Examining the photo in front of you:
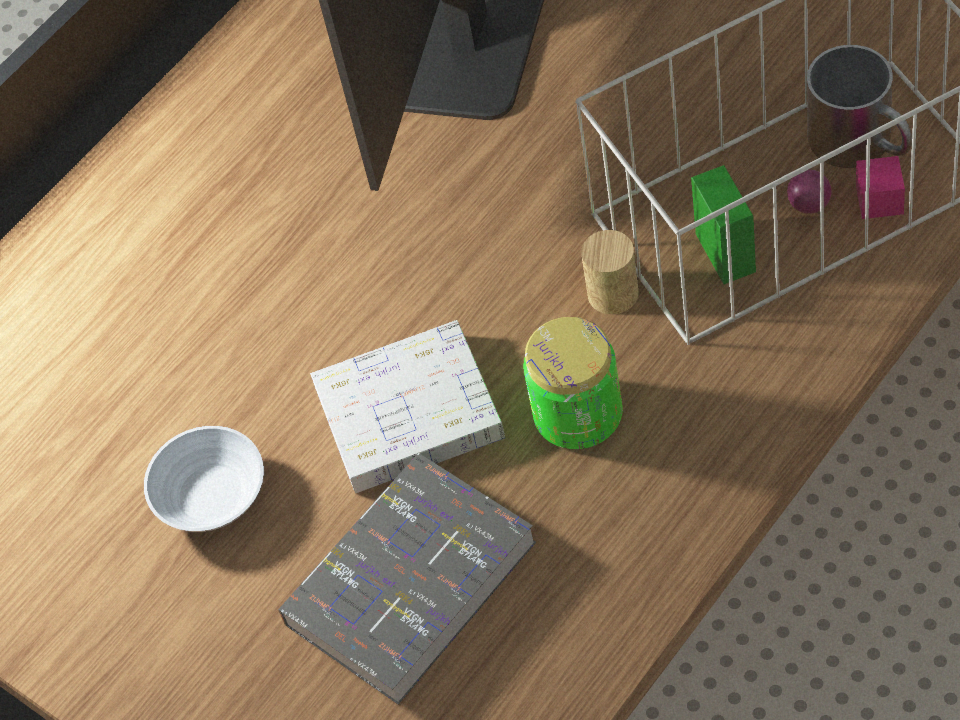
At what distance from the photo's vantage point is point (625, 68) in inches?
92.24

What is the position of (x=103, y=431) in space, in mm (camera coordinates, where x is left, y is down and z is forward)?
(363, 69, 2174)

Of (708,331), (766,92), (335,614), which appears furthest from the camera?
(766,92)

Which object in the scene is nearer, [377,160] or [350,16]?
[350,16]

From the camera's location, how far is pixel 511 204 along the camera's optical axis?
2263 millimetres

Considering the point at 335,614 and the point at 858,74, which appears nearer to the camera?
the point at 335,614

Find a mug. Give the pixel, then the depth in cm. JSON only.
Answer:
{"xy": [852, 88], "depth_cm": 225.3}

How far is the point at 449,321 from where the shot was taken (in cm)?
219.3

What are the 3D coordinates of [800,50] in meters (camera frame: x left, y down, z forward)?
(-0.330, -0.319, 2.326)

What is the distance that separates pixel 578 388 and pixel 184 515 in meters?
0.393

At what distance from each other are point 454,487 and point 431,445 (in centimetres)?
5.4

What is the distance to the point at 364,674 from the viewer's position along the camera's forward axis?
1981mm

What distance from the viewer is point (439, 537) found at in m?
2.024

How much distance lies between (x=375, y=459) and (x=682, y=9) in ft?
2.063

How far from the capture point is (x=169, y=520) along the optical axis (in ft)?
6.824

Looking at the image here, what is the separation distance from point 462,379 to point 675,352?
0.670 feet

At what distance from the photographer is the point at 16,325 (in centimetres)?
225.9

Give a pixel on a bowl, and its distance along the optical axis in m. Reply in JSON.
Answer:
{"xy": [203, 478], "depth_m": 2.124}

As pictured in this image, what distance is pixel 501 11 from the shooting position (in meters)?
2.396
